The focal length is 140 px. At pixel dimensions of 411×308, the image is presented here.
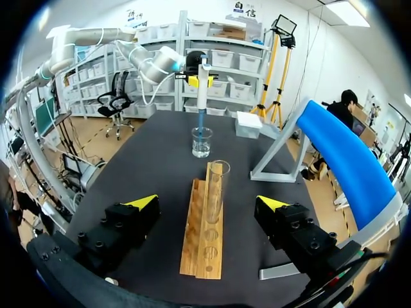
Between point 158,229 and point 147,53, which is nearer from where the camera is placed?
point 158,229

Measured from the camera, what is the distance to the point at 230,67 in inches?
60.36

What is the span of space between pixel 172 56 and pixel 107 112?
1588 mm

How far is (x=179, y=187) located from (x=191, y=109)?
1.771 metres

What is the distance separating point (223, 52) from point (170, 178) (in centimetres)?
166.2

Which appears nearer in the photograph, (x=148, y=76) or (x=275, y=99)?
(x=148, y=76)

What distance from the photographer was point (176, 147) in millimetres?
477

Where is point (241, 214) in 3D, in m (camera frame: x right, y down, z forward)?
(0.081, 0.157, 0.294)

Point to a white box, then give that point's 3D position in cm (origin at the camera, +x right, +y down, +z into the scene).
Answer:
(247,125), at (16.2, -10.1, 53.7)

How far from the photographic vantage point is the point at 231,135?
0.574 metres

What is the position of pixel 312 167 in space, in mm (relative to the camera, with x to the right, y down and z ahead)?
(1474, 253, 1477)

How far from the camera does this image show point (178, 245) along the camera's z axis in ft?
0.737

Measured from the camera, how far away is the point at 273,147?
0.321m

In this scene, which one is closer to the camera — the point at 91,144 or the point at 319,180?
the point at 319,180

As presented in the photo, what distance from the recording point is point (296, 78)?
5.804 ft

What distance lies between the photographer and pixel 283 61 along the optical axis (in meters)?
1.619

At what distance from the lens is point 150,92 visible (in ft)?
5.871

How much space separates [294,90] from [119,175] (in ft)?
8.728
